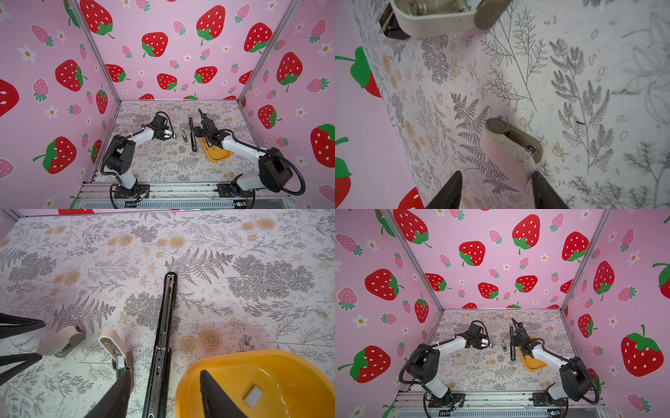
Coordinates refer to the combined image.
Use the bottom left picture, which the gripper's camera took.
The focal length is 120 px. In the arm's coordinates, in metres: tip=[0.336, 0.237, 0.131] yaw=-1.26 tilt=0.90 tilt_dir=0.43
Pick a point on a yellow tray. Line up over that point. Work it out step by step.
Yellow tray: pixel (235, 356)
Spot straight below the gripper: (174, 371)
Error right in the image ≈ 0.078 m
Error up in the image ≈ 0.016 m
Image right, in the arm's axes = (cos(yaw), sin(yaw)) = (cos(-1.26), sin(-1.26)) = (0.306, -0.952)
Image up, in the arm's axes = (-sin(yaw), cos(yaw)) = (0.952, 0.306)
Move = error right × image right + error up × image up = 0.078 × (0.306, -0.952) + 0.016 × (0.952, 0.306) = (0.039, -0.069) m
Target = tip + move = (0.336, 0.237) + (0.039, -0.069) = (0.375, 0.168) m
Distance to move = √(0.039² + (-0.069)²) = 0.079 m
Lined up before the move (within 0.02 m)? 0.079 ≥ 0.02, so no
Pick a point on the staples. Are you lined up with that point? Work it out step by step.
Staples: pixel (252, 397)
Spot straight below the gripper: (174, 371)
Error right in the image ≈ 0.110 m
Error up in the image ≈ -0.032 m
Image right, in the arm's axes = (cos(yaw), sin(yaw)) = (cos(-1.26), sin(-1.26)) = (0.306, -0.952)
Image up, in the arm's axes = (-sin(yaw), cos(yaw)) = (0.952, 0.306)
Move = error right × image right + error up × image up = 0.110 × (0.306, -0.952) + (-0.032) × (0.952, 0.306) = (0.003, -0.115) m
Target = tip + move = (0.336, 0.237) + (0.003, -0.115) = (0.339, 0.122) m
Distance to move = √(0.003² + (-0.115)²) = 0.115 m
Lined up (within 0.02 m)? 0.115 ≥ 0.02, so no
